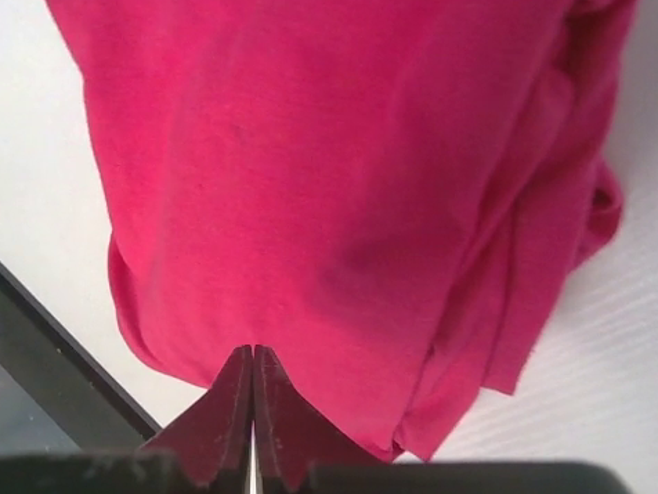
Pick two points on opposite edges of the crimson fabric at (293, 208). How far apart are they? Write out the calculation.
Actual size ~ 17.0 cm
Edges: (108, 208), (619, 208)
Apparent size = 619 - 108 = 511 px
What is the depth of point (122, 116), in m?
0.18
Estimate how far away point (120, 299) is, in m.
0.25
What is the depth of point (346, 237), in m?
0.14
